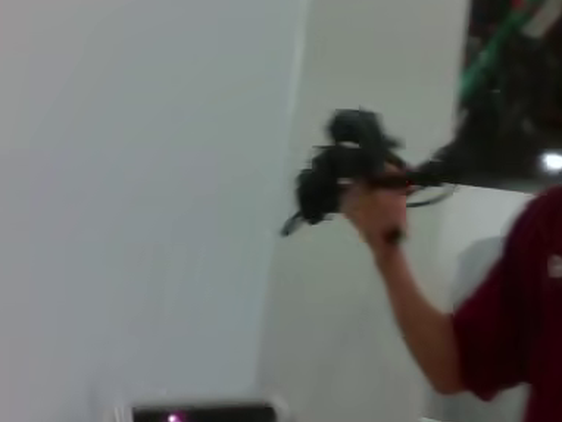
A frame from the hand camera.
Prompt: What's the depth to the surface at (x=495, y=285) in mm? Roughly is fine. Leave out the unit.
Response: 1151

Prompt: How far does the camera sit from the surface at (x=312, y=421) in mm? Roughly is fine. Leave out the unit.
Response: 2042

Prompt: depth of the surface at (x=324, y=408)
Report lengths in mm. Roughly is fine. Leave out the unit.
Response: 2048

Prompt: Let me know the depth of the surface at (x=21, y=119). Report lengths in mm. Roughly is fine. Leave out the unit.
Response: 815

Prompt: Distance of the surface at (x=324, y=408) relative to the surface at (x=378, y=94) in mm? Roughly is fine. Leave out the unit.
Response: 758

